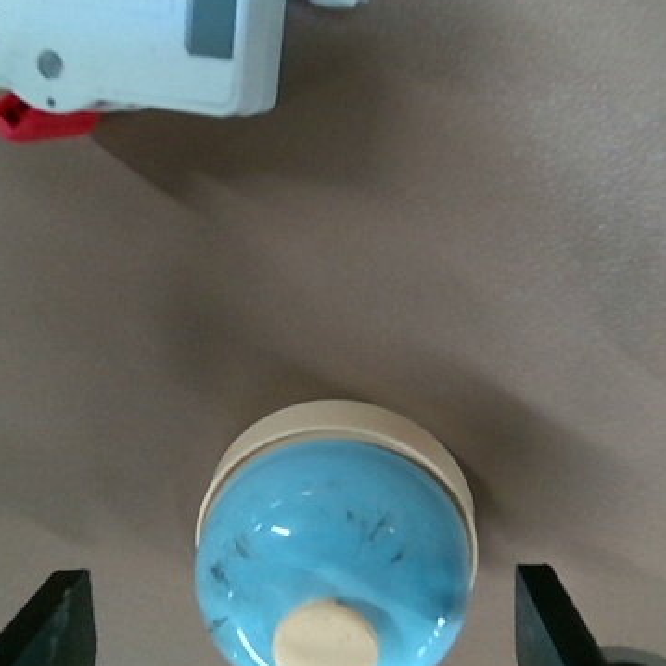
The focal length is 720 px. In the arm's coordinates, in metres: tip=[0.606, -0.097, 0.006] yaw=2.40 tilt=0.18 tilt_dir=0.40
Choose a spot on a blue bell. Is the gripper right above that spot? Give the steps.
Blue bell: pixel (334, 555)
Spot straight below the gripper: (303, 579)
Gap right in the picture ≈ 0.010 m
Gap up in the picture ≈ 0.024 m
Picture right, in the arm's axes = (cos(yaw), sin(yaw)) = (cos(2.40), sin(2.40)) = (-0.737, 0.675)
Picture up, in the arm's axes = (-sin(yaw), cos(yaw)) = (-0.675, -0.737)
Move = gap right × picture right + gap up × picture up = 0.010 × (-0.737, 0.675) + 0.024 × (-0.675, -0.737) = (-0.024, -0.011) m
Goal = tip + move = (0.606, -0.097) + (-0.024, -0.011) = (0.582, -0.108) m
Length of the move = √((-0.024)² + (-0.011)²) = 0.026 m
Lined up (within 0.02 m)? 0.026 ≥ 0.02, so no
